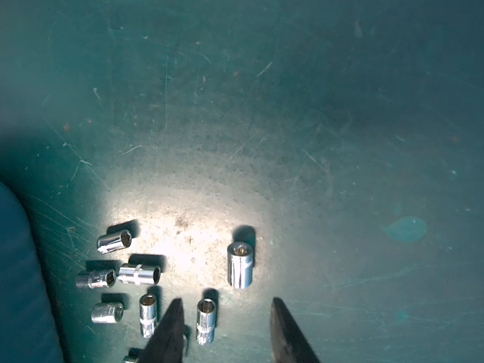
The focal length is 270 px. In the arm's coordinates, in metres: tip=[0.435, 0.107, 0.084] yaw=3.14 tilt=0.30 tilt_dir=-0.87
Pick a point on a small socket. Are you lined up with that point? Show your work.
Small socket: pixel (113, 242)
Where the gripper would land: (243, 229)
Offset right in the picture ~ -0.085 m
Offset up in the picture ~ -0.012 m
Picture right, in the arm's axes = (cos(yaw), sin(yaw)) = (cos(3.14), sin(3.14)) = (-1.000, 0.002)
Picture up, in the arm's axes = (-sin(yaw), cos(yaw)) = (-0.002, -1.000)
Move = offset right * picture right + offset up * picture up = -0.085 * (-1.000, 0.002) + (-0.012) * (-0.002, -1.000) = (0.085, 0.012) m
Target = tip + move = (0.435, 0.107) + (0.085, 0.012) = (0.520, 0.119) m
Distance to move = sqrt(0.085**2 + 0.012**2) = 0.086 m
Lined up (within 0.02 m)? 0.086 >= 0.02, so no
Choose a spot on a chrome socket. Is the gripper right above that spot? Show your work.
Chrome socket: pixel (240, 251)
Where the gripper would land: (243, 229)
Offset right in the picture ~ -0.001 m
Offset up in the picture ~ -0.011 m
Picture right, in the arm's axes = (cos(yaw), sin(yaw)) = (cos(3.14), sin(3.14)) = (-1.000, 0.002)
Picture up, in the arm's axes = (-sin(yaw), cos(yaw)) = (-0.002, -1.000)
Move = offset right * picture right + offset up * picture up = -0.001 * (-1.000, 0.002) + (-0.011) * (-0.002, -1.000) = (0.001, 0.011) m
Target = tip + move = (0.435, 0.107) + (0.001, 0.011) = (0.436, 0.118) m
Distance to move = sqrt(0.001**2 + 0.011**2) = 0.011 m
Lined up (within 0.02 m)? 0.011 < 0.02, so yes
